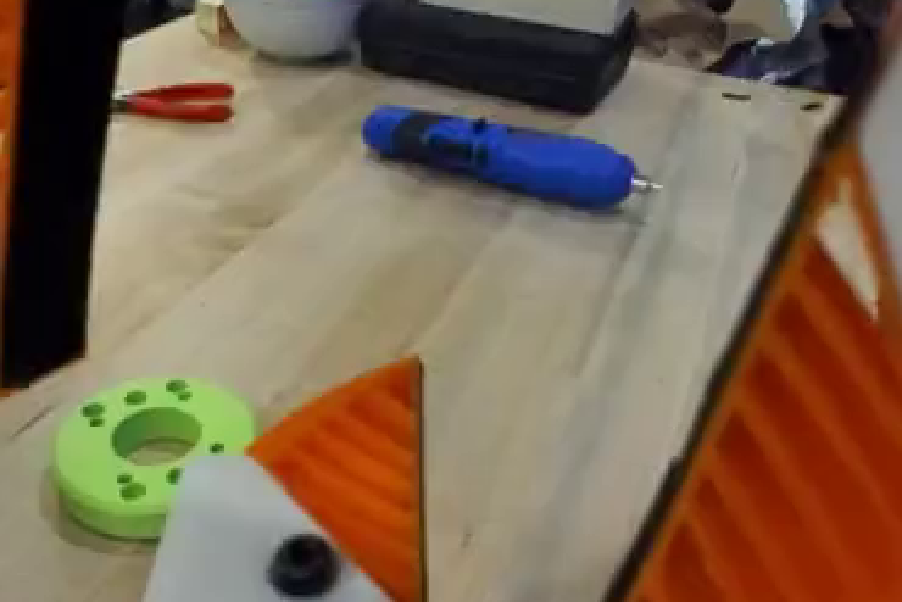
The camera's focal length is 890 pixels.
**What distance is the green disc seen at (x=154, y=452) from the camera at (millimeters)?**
404

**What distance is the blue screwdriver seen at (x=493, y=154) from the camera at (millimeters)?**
634

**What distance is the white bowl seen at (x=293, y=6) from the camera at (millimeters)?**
801

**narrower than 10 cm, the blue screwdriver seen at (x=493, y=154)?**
yes

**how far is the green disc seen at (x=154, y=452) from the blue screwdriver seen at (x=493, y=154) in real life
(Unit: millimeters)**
345

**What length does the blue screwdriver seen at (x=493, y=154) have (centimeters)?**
21.3

